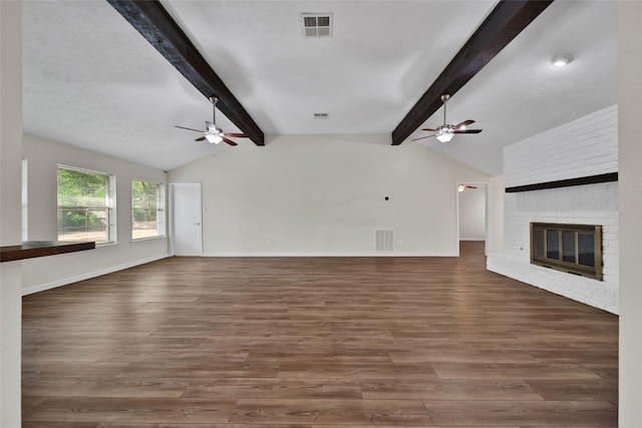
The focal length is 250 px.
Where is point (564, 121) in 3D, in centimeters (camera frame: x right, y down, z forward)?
(380, -144, 390)

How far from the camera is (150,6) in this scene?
2.31 metres

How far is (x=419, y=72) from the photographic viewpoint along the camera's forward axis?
360cm

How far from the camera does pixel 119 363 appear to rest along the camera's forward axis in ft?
6.63

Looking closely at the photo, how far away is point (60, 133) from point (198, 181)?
115 inches

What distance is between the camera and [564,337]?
2391 millimetres

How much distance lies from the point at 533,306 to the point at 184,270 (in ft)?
19.6

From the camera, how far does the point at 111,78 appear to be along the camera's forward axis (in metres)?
3.22

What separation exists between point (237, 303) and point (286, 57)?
3.28 meters

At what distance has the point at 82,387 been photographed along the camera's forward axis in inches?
68.9

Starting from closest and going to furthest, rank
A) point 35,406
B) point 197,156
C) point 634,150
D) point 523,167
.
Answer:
point 634,150
point 35,406
point 523,167
point 197,156

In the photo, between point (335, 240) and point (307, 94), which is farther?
point (335, 240)

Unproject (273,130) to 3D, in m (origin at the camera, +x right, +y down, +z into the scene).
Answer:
(-1.22, -2.13, 6.39)

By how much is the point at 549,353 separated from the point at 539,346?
0.11 metres

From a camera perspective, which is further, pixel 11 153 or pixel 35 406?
pixel 35 406

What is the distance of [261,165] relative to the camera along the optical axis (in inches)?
263

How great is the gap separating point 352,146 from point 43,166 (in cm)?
599

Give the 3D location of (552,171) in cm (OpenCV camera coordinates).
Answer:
(386, -70, 417)

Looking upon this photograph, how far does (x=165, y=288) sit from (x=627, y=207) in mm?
4966

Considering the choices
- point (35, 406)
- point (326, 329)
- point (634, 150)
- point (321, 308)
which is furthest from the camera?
point (321, 308)

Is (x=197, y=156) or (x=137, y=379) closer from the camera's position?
(x=137, y=379)

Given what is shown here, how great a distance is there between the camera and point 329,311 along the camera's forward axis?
3.03 m

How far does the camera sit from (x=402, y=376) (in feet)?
6.00
